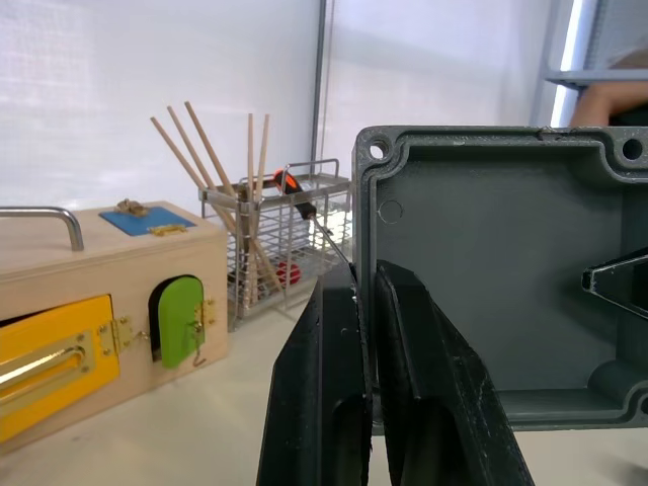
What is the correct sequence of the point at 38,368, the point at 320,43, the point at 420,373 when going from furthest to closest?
the point at 320,43 → the point at 38,368 → the point at 420,373

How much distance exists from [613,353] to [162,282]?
0.257m

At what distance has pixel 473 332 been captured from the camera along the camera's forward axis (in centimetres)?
11.3

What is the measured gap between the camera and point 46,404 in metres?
0.235

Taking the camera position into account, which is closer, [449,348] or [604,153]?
[449,348]

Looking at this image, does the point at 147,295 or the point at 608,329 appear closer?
the point at 608,329

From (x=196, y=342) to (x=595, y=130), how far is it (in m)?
0.300

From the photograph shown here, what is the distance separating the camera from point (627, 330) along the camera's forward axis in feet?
0.354

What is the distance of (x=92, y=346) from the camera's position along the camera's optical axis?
0.249 m

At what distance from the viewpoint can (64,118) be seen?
490 mm

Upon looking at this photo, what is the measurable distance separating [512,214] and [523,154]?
0.017 metres

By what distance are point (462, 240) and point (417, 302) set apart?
0.041 meters

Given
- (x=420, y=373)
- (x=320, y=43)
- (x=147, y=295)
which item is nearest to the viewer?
(x=420, y=373)

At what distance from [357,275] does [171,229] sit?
244mm

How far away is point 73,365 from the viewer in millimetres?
242

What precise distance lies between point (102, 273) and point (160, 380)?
0.367ft

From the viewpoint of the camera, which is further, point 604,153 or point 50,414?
point 50,414

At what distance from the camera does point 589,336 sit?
11.1 centimetres

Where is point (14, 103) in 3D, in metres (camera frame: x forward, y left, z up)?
(0.455, 0.361, 0.161)

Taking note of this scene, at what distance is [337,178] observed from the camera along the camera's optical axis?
0.505 metres

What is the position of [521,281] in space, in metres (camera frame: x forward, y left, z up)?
(0.109, -0.054, -0.011)

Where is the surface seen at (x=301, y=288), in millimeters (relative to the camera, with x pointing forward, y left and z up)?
(437, 27, -50)

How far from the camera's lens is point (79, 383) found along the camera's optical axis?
249 mm
